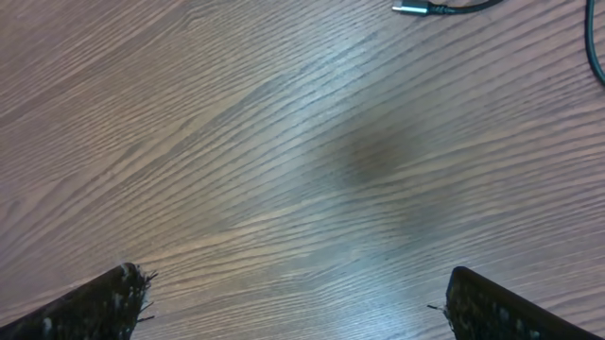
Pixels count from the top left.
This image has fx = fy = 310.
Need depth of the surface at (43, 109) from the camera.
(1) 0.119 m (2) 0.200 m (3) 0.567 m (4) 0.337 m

4

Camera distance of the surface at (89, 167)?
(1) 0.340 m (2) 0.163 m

1

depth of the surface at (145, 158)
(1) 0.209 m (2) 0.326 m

2

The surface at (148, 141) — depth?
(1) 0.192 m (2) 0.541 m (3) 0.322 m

3

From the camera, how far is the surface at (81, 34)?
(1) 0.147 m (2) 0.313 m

2

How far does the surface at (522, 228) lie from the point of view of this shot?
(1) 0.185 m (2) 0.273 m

2

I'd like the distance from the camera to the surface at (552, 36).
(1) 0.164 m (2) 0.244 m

2

